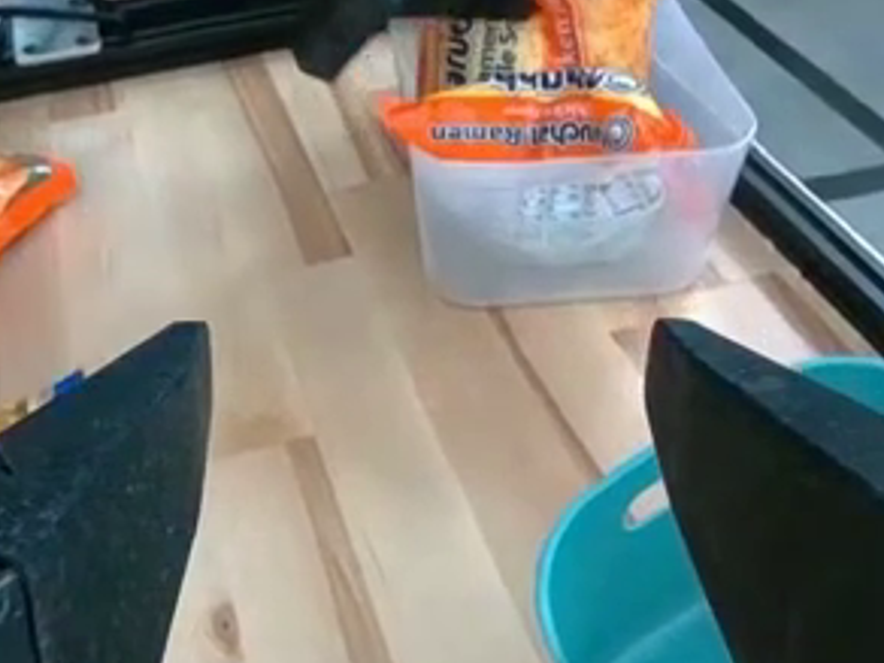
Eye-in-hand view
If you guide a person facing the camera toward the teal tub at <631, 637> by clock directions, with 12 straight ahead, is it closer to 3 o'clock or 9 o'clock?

9 o'clock

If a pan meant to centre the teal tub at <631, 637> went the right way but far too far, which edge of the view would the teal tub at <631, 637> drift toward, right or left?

Left

